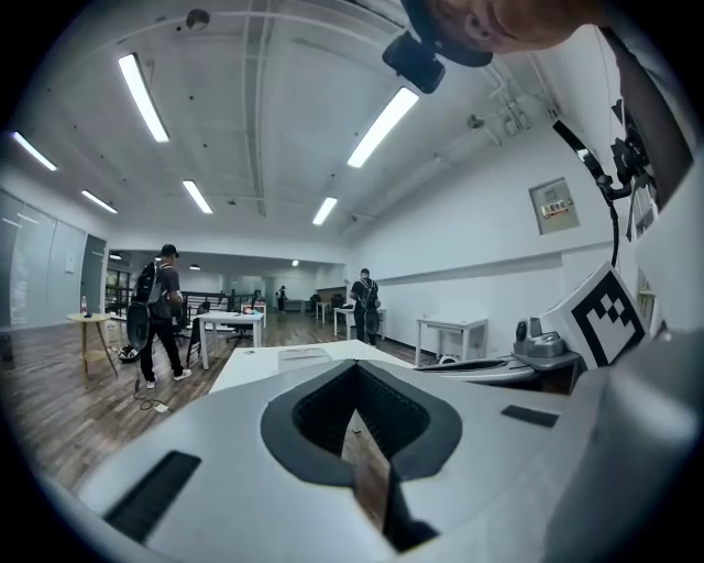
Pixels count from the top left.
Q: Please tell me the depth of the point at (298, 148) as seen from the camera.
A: 2.26 metres
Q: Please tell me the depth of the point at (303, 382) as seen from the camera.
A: 0.08 metres
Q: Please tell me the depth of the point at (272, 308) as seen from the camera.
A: 5.21 metres
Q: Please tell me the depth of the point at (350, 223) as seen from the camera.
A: 4.56 metres
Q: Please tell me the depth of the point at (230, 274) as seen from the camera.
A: 4.33 metres
